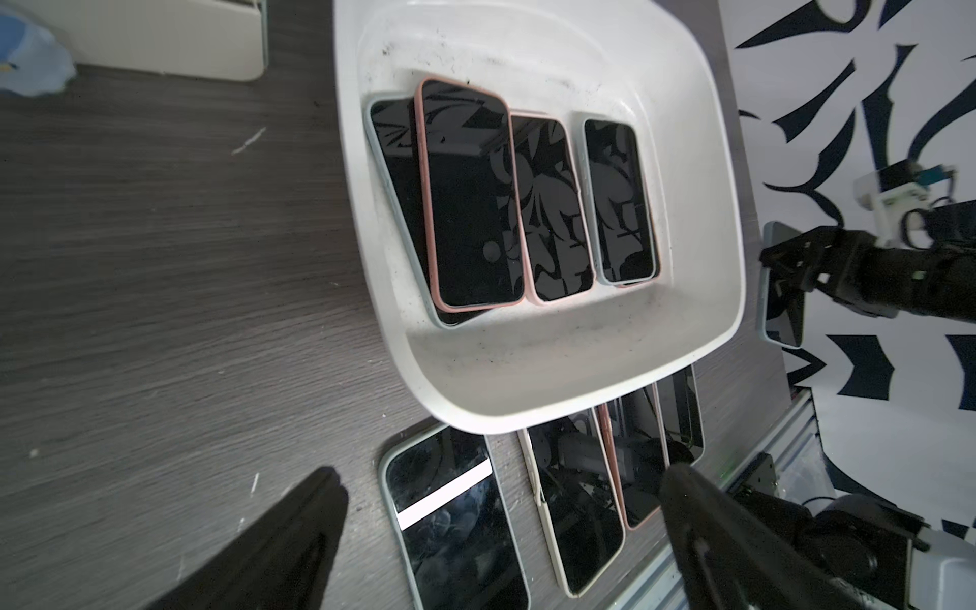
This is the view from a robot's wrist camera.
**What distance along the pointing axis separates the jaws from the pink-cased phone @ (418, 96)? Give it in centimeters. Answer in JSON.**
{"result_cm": 19.0}

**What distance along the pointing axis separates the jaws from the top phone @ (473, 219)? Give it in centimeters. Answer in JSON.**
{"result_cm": 17.1}

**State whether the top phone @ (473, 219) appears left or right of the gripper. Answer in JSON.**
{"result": "left"}

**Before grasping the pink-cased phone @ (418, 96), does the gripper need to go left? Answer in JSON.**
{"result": true}

